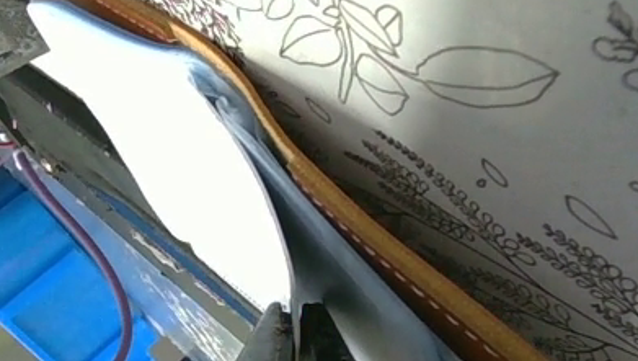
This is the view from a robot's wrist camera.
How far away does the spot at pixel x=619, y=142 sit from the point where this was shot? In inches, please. Somewhere near 2.8in.
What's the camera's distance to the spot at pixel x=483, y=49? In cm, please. It's roughly 7.6cm from the lens.
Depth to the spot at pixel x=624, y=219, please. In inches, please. Its depth is about 3.1in.
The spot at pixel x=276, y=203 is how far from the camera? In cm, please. Depth: 14.1cm.
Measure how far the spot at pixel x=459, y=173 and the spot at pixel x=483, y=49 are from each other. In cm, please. About 2.4cm, straight-line.
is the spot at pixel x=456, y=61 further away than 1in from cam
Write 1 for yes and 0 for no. 1
